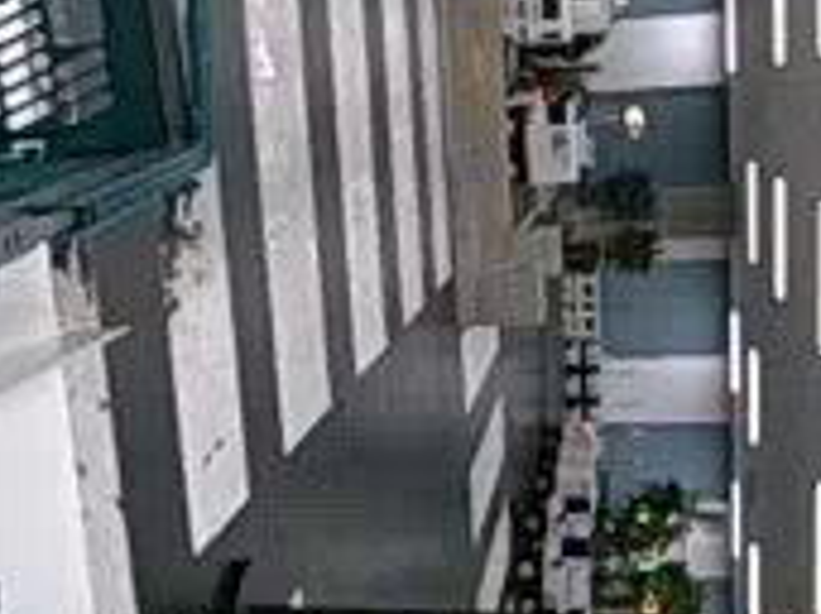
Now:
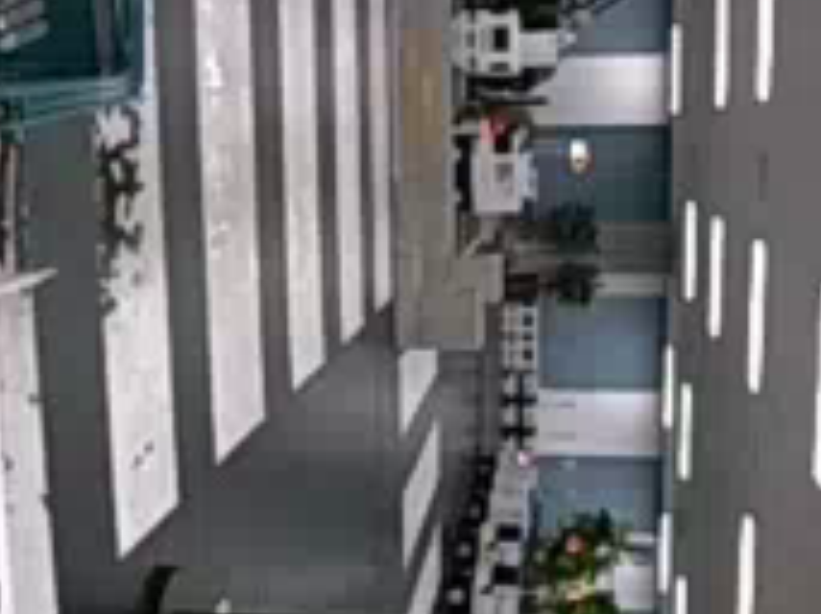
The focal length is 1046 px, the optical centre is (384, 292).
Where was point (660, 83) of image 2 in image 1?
[716, 43]
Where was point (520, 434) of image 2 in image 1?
[585, 404]
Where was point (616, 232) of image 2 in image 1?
[675, 196]
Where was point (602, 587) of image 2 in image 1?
[674, 556]
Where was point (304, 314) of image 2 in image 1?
[365, 299]
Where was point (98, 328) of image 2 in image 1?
[163, 329]
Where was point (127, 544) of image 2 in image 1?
[201, 541]
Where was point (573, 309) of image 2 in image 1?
[633, 276]
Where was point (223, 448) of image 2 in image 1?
[290, 440]
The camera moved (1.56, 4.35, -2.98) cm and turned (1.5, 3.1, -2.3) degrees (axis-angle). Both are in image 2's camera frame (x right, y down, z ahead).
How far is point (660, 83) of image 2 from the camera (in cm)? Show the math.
Match in image 1: (716, 43)
Lens distortion: small
Corrected for the turn = (716, 43) rotated by (-1.5, -3.1, 2.3) degrees = (662, 87)
Shift in y = 87 − 83 = 4 px, too small to triangulate
Depth by eye ≈ 1185.4 cm
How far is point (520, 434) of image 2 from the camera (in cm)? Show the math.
Match in image 1: (585, 404)
Lens distortion: small
Corrected for the turn = (585, 404) rotated by (-1.5, -3.1, 2.3) degrees = (522, 437)
Shift in y = 437 − 434 = 3 px, too small to triangulate
Depth by eye ≈ 1248.3 cm
